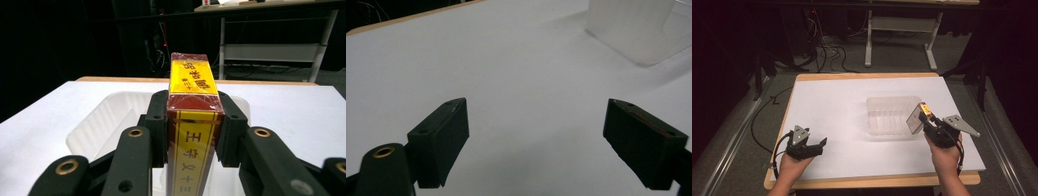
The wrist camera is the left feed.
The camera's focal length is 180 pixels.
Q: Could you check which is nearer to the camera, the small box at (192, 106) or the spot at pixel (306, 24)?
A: It's the small box at (192, 106).
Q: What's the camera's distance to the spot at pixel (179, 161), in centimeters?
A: It's roughly 9.5 centimeters from the lens.
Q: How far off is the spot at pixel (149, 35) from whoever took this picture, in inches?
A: About 72.9 inches from the camera.
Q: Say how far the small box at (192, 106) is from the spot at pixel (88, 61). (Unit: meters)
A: Looks like 1.532 meters.
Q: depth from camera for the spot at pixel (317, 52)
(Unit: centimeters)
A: Estimated at 142.9 centimeters.
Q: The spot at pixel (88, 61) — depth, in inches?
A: Depth: 55.9 inches.
